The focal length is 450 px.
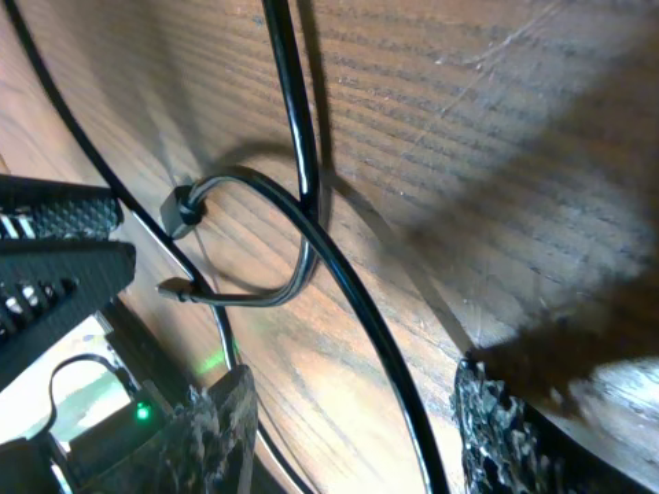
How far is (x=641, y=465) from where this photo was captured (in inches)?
2.70

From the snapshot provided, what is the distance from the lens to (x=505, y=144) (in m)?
0.062

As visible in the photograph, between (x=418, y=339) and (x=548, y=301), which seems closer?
(x=548, y=301)

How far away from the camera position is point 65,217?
15.6 centimetres

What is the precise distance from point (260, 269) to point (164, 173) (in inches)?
2.36

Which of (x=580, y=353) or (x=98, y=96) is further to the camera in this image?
(x=98, y=96)

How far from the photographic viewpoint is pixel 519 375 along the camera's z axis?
0.080 meters

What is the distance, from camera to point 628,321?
6.0 centimetres

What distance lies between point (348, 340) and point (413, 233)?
0.054 meters

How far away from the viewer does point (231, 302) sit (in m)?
0.167

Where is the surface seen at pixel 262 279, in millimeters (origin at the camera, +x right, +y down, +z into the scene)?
(-22, 11, 153)

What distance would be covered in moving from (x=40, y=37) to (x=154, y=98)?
0.123 m

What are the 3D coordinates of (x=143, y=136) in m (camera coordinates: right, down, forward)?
(-0.072, -0.043, 0.175)

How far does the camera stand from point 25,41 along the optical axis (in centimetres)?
24.1

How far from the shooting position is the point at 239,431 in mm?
79

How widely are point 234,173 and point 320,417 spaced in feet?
0.340

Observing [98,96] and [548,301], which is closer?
[548,301]

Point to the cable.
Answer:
[291, 111]
